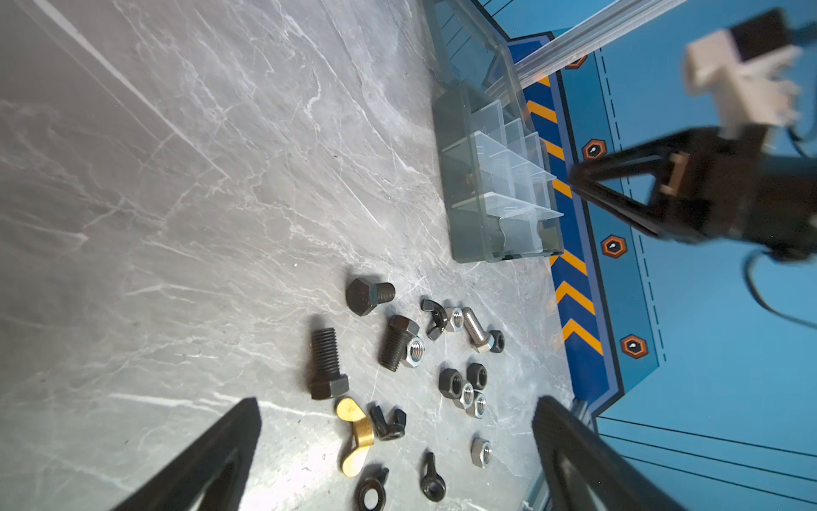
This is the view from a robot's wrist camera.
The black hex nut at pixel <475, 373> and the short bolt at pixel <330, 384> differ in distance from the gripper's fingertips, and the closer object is the short bolt.
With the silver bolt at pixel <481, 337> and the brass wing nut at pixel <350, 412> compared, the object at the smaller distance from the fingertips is the brass wing nut.
